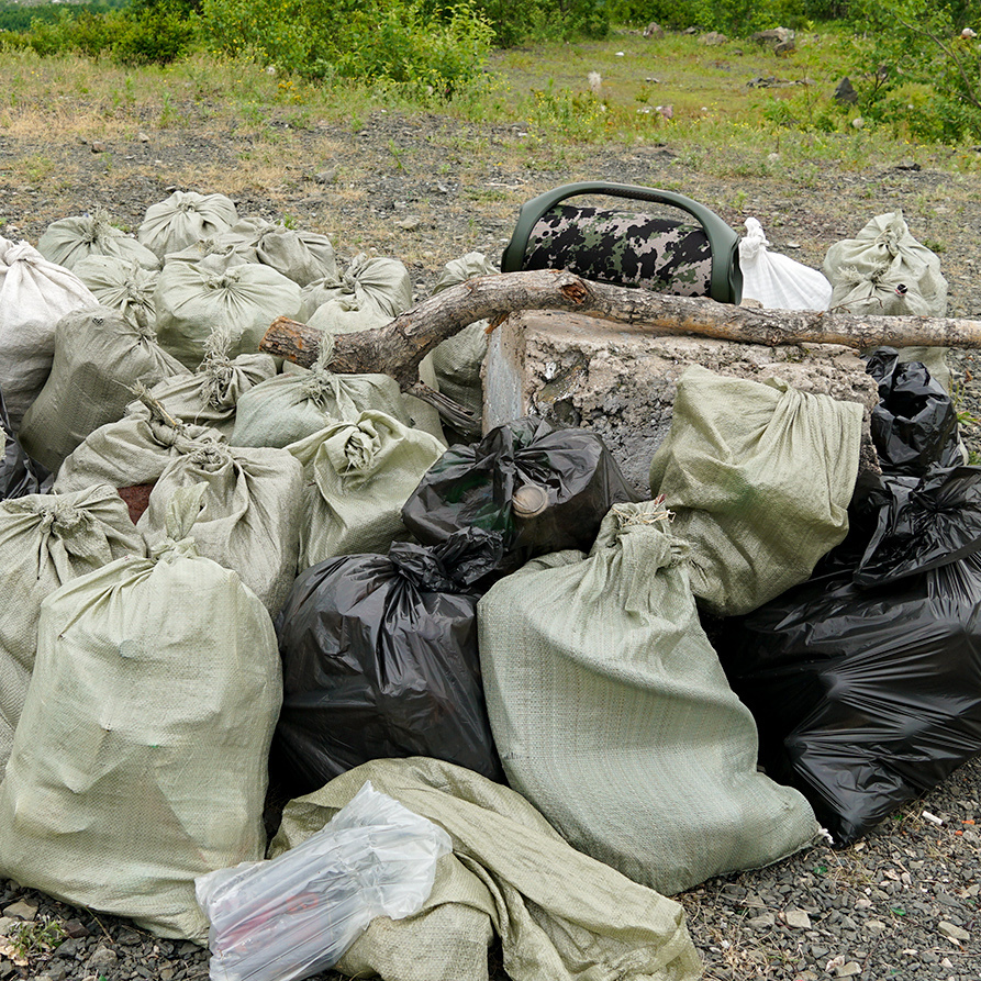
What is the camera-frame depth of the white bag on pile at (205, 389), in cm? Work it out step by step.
Edges: (150, 390), (276, 369)
True span across the view ≈ 32.8 cm
Span in the image = √((276 − 150)² + (390 − 369)²) = 128 px
Focal length ≈ 1170 px
Distance = focal length × true span ÷ span in the image = 1170 × 32.8 ÷ 128 = 299.8 cm
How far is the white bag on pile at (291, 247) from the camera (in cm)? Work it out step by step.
Edges: (233, 232), (335, 258)
True span across the view ≈ 37.6 cm
Span in the image = √((335 − 233)² + (258 − 232)²) = 105 px
Distance = focal length × true span ÷ span in the image = 1170 × 37.6 ÷ 105 = 419.0 cm
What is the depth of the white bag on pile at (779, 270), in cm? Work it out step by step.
Edges: (740, 239), (826, 310)
True span across the view ≈ 33.7 cm
Span in the image = √((826 − 740)² + (310 − 239)²) = 112 px
Distance = focal length × true span ÷ span in the image = 1170 × 33.7 ÷ 112 = 352.0 cm
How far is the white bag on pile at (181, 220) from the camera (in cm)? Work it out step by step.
Edges: (138, 240), (232, 200)
True span across the view ≈ 37.6 cm
Span in the image = √((232 − 138)² + (240 − 200)²) = 102 px
Distance = focal length × true span ÷ span in the image = 1170 × 37.6 ÷ 102 = 431.3 cm
